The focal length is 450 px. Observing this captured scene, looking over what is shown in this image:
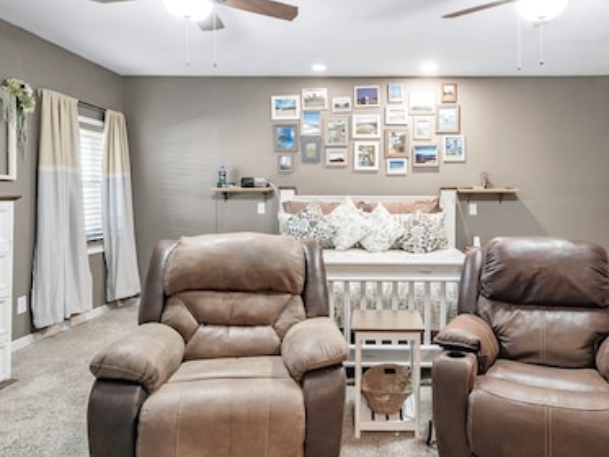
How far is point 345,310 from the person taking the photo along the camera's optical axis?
3.02 meters

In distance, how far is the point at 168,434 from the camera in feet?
6.28

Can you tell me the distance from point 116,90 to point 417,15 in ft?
12.1

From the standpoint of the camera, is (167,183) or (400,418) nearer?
(400,418)

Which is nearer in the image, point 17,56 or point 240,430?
point 240,430

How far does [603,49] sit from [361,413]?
3816 millimetres

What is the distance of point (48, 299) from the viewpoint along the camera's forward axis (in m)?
4.23

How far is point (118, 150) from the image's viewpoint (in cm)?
517

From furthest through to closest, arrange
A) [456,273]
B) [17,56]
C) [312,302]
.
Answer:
[17,56]
[456,273]
[312,302]

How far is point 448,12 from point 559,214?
9.67 ft

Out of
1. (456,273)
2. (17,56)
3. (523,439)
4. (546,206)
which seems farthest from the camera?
(546,206)

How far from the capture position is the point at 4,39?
379 centimetres

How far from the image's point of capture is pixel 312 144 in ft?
17.0

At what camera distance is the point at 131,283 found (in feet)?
17.6

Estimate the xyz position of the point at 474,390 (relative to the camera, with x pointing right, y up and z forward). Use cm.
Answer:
(73, -69, 192)

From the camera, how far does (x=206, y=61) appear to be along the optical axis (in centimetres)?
474

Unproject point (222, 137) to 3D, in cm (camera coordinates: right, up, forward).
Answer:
(-91, 107, 536)

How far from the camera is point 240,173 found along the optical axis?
17.6 feet

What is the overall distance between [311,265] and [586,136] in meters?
4.05

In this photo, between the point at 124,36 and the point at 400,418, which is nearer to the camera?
the point at 400,418

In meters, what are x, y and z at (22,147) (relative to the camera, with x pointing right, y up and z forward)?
(-2.29, 0.69, 4.05)

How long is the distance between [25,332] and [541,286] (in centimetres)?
404

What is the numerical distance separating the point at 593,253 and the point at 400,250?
1889 millimetres
